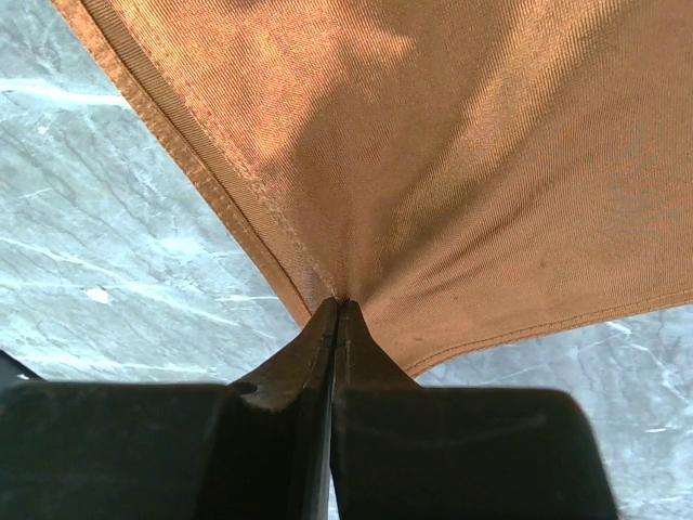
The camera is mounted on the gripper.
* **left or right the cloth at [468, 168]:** right
